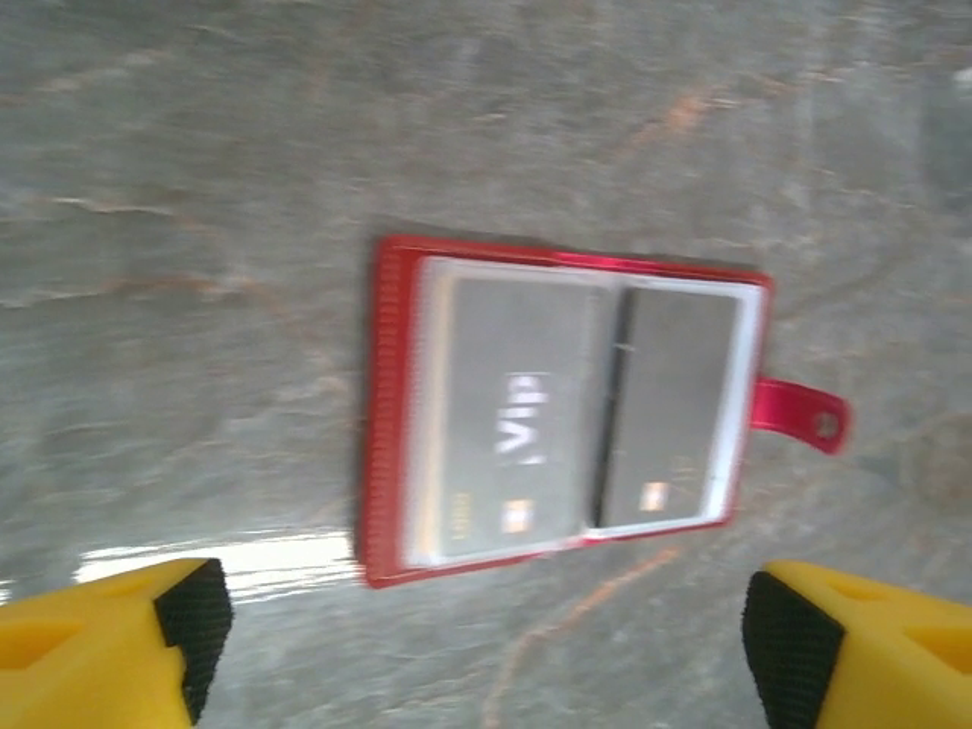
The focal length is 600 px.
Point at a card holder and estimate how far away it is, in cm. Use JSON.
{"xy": [392, 410], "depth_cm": 17.0}
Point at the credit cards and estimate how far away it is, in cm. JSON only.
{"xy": [517, 418], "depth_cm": 18.7}
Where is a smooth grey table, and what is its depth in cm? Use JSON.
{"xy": [183, 183], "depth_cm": 14.4}
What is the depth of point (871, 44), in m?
0.238
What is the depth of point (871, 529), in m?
0.306
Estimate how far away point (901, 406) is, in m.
0.297
